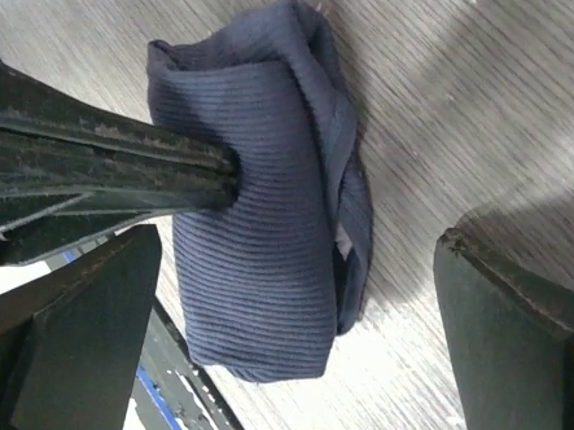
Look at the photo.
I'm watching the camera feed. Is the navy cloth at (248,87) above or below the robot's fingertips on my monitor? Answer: above
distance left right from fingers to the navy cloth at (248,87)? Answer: 1.1 cm to the left
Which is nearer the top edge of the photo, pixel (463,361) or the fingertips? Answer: the fingertips
